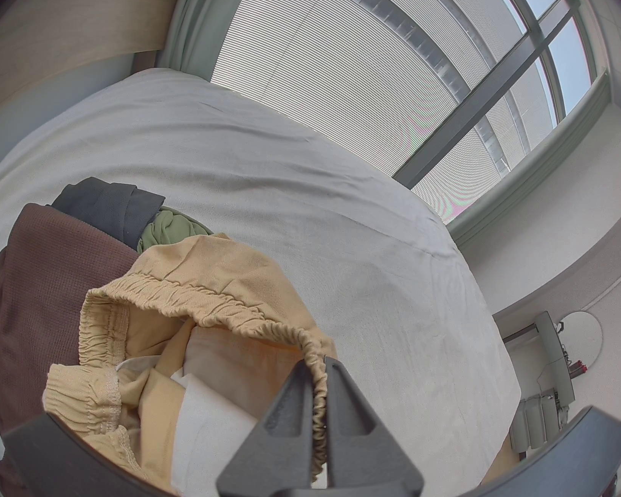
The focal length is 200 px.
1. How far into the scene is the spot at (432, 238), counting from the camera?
approximately 86.7 cm
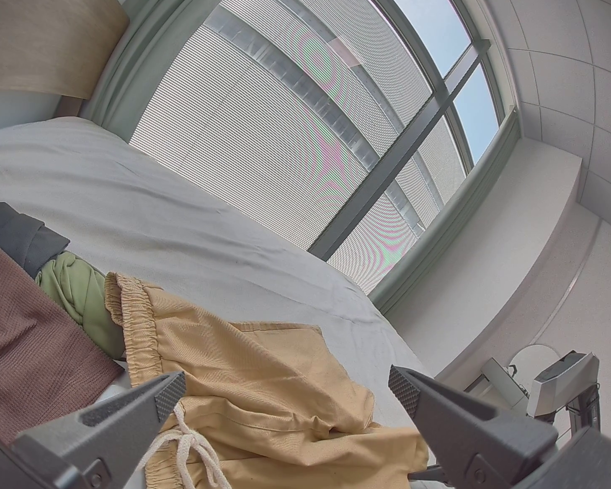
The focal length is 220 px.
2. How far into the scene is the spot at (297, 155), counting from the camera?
approximately 126.0 cm
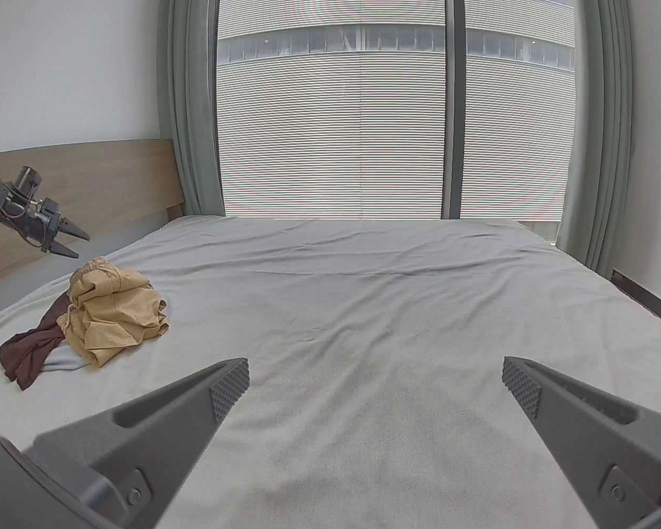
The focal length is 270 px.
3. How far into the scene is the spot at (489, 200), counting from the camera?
approximately 133.8 cm
